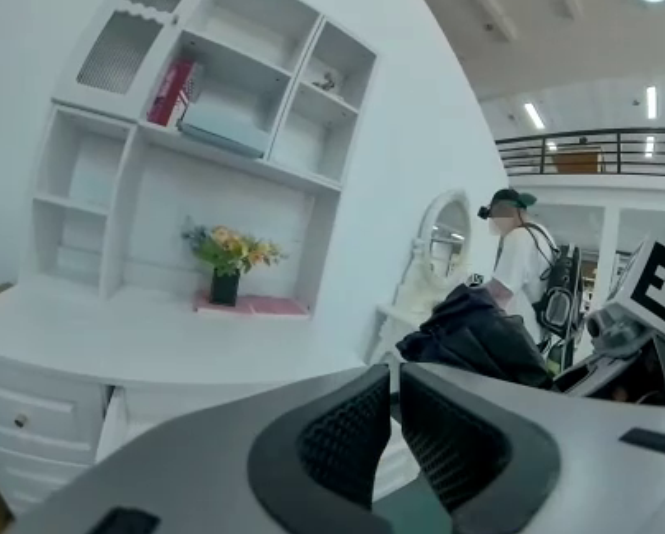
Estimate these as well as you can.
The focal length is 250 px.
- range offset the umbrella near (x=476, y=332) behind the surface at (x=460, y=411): 10.1 cm
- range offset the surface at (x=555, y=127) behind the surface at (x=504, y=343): 342.8 cm
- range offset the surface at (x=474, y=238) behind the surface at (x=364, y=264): 42.2 cm
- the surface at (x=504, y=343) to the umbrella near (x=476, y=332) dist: 2.4 cm
